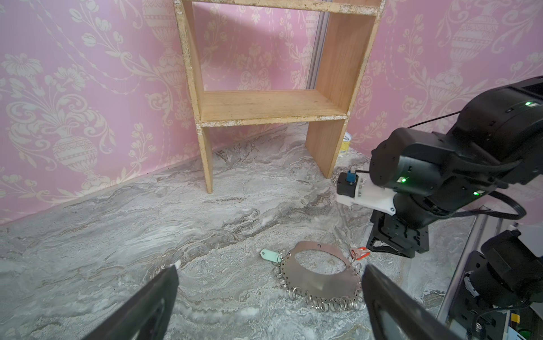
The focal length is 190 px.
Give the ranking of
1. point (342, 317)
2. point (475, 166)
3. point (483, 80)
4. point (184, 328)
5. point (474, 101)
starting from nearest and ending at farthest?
1. point (475, 166)
2. point (474, 101)
3. point (184, 328)
4. point (342, 317)
5. point (483, 80)

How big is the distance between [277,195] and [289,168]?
0.436 feet

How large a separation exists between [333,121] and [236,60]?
372 mm

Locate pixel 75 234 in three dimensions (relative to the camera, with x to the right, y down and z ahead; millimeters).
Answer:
(-453, 147, 445)

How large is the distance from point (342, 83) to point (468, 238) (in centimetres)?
50.4

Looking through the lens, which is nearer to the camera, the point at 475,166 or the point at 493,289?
the point at 475,166

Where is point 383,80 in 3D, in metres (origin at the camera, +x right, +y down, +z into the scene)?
(0.417, -0.292, 0.692)

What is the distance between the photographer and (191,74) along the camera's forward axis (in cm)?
37.1

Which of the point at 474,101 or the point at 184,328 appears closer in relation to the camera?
the point at 474,101

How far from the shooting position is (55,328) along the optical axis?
1.041 ft

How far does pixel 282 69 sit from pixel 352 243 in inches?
25.50

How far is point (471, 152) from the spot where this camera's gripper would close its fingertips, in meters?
0.263

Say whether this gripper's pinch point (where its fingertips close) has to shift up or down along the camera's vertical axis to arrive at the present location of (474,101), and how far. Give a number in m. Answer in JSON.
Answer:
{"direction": "up", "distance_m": 0.121}

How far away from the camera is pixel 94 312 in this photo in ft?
1.107

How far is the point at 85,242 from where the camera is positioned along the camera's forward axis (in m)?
0.432

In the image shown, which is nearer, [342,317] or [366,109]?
[342,317]

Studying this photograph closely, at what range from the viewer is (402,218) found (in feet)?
0.956

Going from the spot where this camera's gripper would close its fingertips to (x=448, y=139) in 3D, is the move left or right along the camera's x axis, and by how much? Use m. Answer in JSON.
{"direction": "right", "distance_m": 0.213}

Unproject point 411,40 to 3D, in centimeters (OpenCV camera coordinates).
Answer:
(44.7, -37.0, 59.6)

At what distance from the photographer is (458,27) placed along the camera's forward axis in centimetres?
51.3

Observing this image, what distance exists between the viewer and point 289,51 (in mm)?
757

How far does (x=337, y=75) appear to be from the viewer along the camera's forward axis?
529 mm

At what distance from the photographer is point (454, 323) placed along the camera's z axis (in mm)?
354

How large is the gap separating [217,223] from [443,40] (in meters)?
0.789

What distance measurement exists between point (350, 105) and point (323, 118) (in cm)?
7.5

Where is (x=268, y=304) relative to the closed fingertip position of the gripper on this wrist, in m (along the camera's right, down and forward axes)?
(0.000, 0.193, 0.268)

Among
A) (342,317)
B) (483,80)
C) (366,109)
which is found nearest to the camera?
(342,317)
